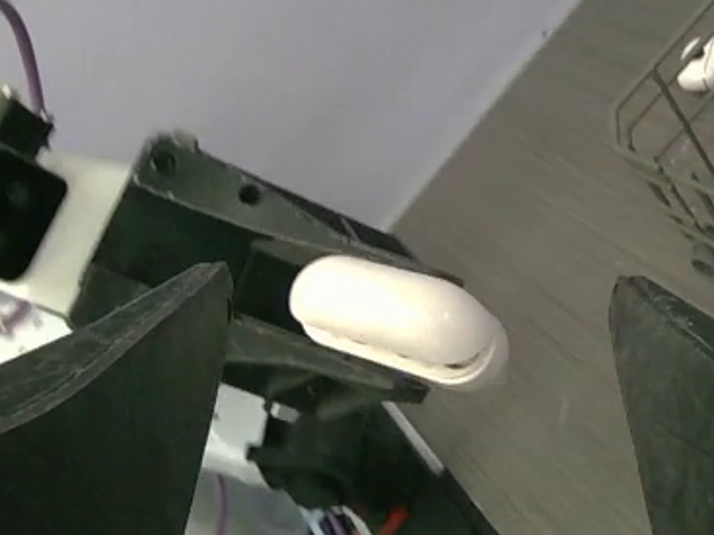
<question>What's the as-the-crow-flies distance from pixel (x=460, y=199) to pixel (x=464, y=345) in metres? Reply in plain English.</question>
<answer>It comes to 0.578 m.</answer>
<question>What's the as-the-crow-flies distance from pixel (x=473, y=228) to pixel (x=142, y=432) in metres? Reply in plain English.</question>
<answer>It comes to 0.642 m.</answer>
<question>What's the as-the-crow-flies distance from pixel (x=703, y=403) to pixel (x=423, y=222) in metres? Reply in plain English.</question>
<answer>It comes to 0.694 m.</answer>
